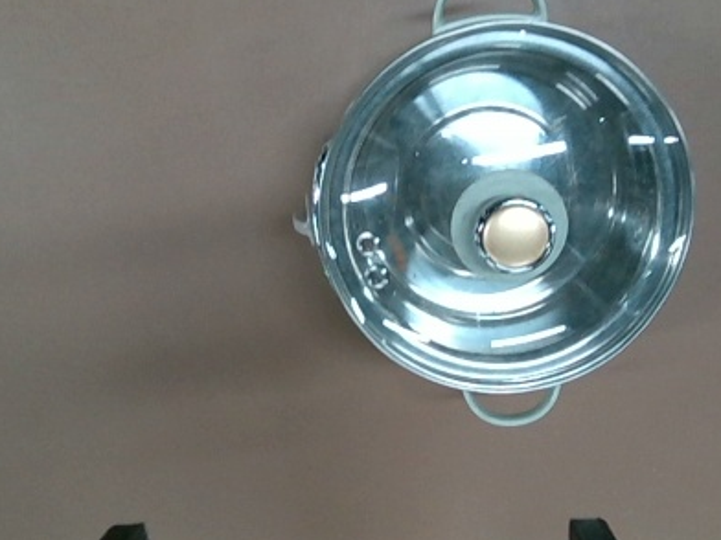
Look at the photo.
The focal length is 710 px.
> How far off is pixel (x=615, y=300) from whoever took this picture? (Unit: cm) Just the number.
50.2
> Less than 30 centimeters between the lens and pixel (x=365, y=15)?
No
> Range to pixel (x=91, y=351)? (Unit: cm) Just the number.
64.7
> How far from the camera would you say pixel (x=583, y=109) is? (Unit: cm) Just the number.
47.9
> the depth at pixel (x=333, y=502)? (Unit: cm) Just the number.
66.3
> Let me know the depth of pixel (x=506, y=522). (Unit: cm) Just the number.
65.1
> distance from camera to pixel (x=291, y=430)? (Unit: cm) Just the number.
65.1
